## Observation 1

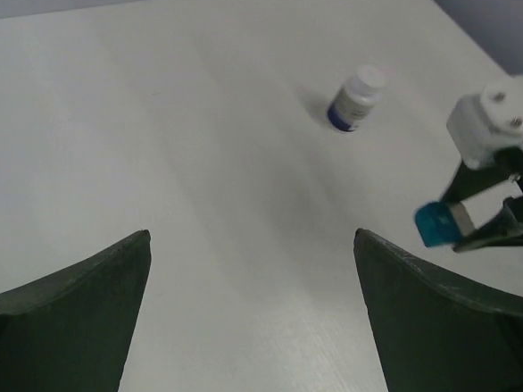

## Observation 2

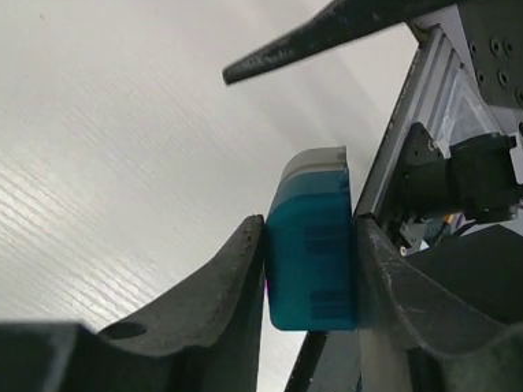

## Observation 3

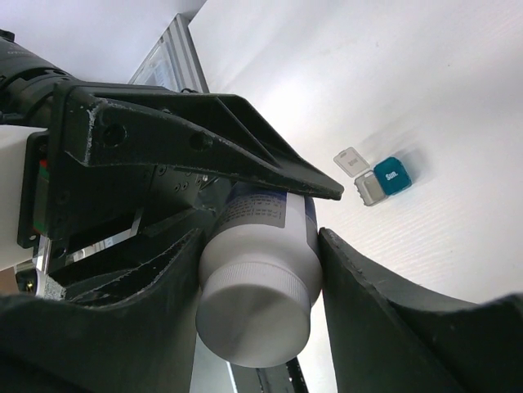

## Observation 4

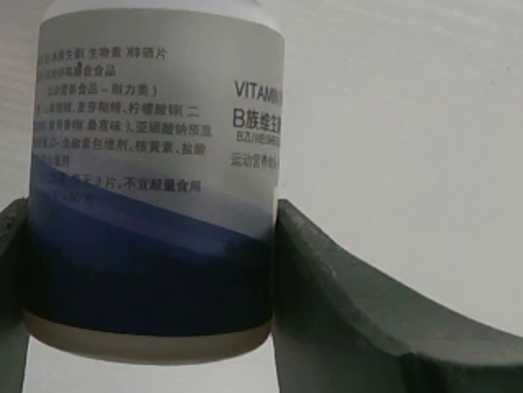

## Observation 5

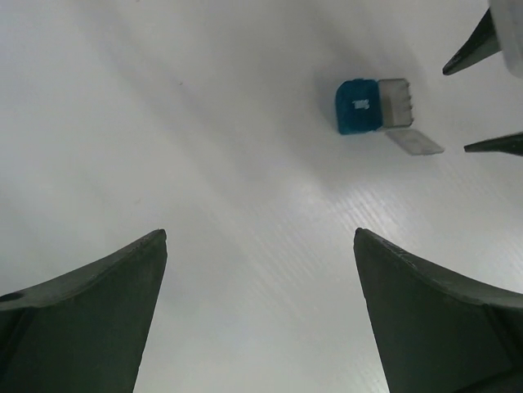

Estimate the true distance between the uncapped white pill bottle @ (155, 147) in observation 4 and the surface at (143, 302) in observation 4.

26 mm

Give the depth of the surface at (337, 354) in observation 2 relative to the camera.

480 mm

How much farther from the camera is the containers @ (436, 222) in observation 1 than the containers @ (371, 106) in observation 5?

72 mm

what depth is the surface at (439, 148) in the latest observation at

279 mm

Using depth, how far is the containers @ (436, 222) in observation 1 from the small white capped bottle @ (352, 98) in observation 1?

198 mm

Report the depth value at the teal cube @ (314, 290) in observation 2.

135 mm

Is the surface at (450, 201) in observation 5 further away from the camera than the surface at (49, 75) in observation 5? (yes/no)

Yes

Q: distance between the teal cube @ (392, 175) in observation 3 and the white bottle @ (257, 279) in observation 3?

305 mm

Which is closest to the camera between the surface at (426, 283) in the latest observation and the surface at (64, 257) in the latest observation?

The surface at (426, 283) in the latest observation

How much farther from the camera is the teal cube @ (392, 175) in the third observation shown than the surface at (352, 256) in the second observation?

230 mm

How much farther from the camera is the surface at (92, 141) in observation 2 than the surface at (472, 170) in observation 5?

81 mm

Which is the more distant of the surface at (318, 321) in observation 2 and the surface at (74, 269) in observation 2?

The surface at (74, 269) in observation 2

